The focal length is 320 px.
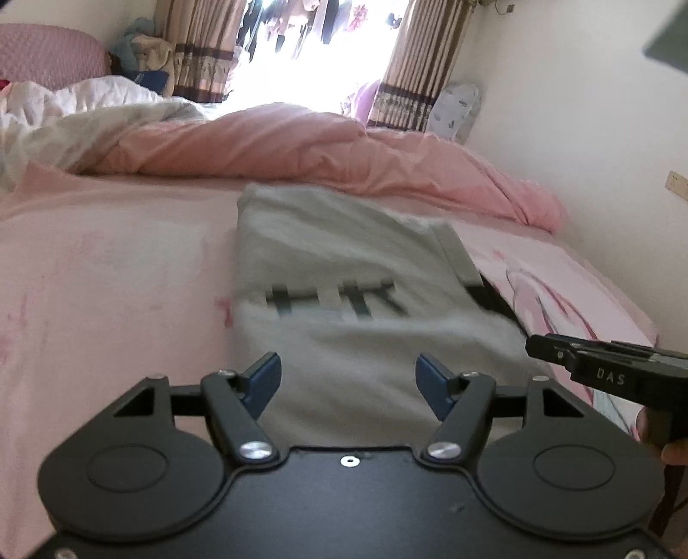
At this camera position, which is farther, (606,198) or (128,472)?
(606,198)

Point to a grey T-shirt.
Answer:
(344,266)

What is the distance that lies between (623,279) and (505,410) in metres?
1.476

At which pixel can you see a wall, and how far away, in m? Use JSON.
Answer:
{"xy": [580, 129], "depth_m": 1.224}

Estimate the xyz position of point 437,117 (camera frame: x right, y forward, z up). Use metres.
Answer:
(0.588, 2.122, 1.200)

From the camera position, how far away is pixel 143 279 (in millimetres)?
231

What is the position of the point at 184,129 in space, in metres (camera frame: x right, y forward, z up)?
(-0.329, 0.489, 0.281)

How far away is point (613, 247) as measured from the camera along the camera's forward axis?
3.602 feet

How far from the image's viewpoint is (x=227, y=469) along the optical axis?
0.169 ft

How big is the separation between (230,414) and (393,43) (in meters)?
2.590

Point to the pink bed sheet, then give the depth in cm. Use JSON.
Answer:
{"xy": [107, 276], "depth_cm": 21.6}

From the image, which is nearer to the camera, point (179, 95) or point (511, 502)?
point (511, 502)

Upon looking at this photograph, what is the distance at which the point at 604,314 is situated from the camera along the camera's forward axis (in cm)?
49.2

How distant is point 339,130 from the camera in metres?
0.665

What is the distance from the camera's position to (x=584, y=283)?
0.584 meters

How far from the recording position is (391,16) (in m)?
2.069

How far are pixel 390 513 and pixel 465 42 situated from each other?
2852 mm

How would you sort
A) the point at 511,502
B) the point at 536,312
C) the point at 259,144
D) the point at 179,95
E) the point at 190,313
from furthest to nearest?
1. the point at 179,95
2. the point at 259,144
3. the point at 536,312
4. the point at 190,313
5. the point at 511,502

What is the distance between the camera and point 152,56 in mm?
1376

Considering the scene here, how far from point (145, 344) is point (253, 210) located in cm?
15.2
